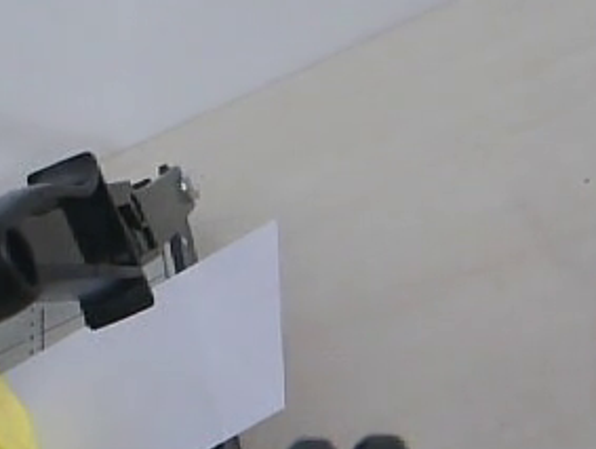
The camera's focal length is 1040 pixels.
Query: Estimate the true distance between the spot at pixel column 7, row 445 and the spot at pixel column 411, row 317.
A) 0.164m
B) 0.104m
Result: A) 0.164m
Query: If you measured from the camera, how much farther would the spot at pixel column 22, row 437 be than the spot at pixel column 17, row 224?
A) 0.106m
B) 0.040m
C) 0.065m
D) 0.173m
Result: D) 0.173m
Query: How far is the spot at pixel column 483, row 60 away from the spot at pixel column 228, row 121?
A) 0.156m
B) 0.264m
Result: A) 0.156m
